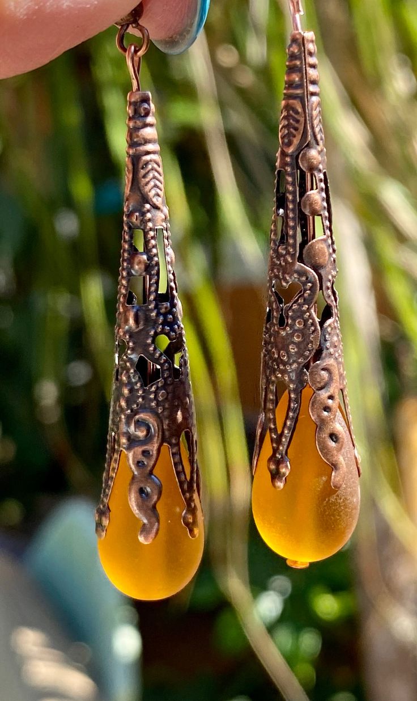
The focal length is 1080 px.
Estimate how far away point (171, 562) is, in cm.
9.8
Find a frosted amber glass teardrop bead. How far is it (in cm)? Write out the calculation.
Position in the image: (305, 495)
Endpoints: (305, 387), (305, 566)
Size in the image = 566 - 387 = 179 px
Actual size ≈ 1.6 cm
Depth = focal length * actual size / size in the image = 1080 * 1.6 / 179 = 9.7 cm
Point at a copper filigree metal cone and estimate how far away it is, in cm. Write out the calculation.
Position in the image: (302, 287)
Endpoints: (295, 3), (305, 486)
Size in the image = sqrt((305 - 295)^2 + (486 - 3)^2) = 483 px
Actual size ≈ 4.4 cm
Depth = focal length * actual size / size in the image = 1080 * 4.4 / 483 = 9.8 cm
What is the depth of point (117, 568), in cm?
9.9
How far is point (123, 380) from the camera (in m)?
0.099
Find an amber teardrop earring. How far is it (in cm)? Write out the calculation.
Position in the image: (147, 384)
Endpoints: (138, 9), (154, 599)
Size in the image = sqrt((154 - 138)^2 + (599 - 9)^2) = 590 px
Actual size ≈ 5.4 cm
Depth = focal length * actual size / size in the image = 1080 * 5.4 / 590 = 9.9 cm
